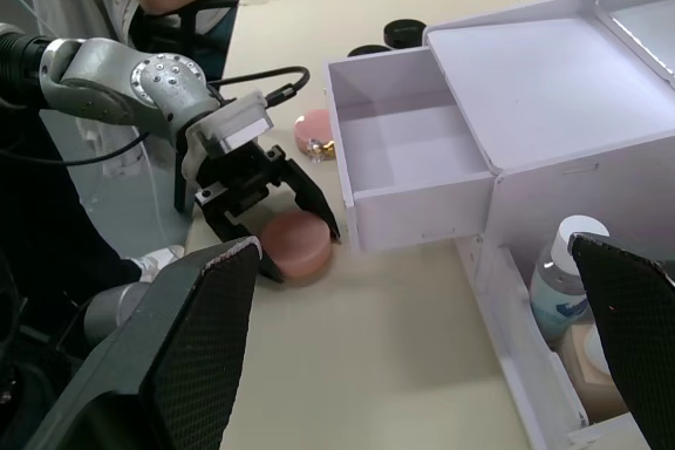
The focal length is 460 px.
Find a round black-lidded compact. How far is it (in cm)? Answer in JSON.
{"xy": [404, 33], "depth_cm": 54.1}
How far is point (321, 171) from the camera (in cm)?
42.2
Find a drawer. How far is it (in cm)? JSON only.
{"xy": [420, 148], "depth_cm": 32.0}
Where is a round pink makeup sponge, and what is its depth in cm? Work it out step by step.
Position in the image: (295, 238)
Opposite edges: (278, 215), (320, 269)
Size in pixels = √((320 - 278)² + (269 - 215)²) = 68 px
Real size ≈ 5.6 cm
Distance from the camera = focal length × real size / size in pixels = 460 × 5.6 / 68 = 37.9 cm
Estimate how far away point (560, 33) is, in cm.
33.2
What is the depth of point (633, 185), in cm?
25.9
